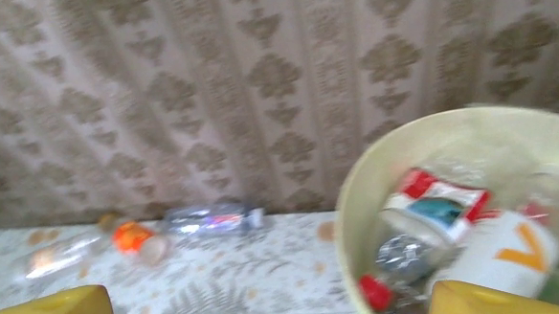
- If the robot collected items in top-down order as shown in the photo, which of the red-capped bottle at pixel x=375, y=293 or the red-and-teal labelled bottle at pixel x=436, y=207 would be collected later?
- The red-capped bottle
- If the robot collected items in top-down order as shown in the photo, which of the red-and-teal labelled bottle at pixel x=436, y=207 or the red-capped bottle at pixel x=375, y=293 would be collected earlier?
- The red-and-teal labelled bottle
